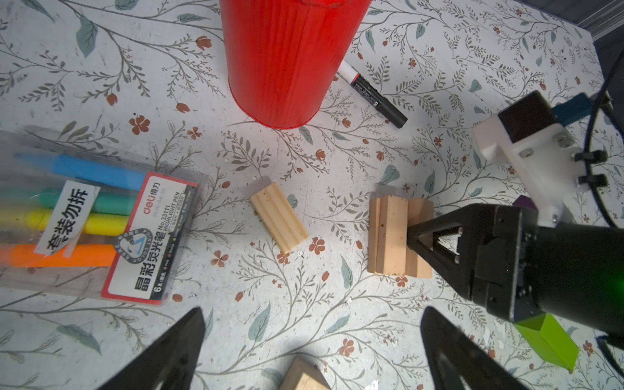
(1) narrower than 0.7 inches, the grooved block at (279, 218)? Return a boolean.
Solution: False
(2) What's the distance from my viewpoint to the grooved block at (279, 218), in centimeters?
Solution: It's about 20.7 centimeters away.
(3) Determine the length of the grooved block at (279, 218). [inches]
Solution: My estimate is 2.3 inches.
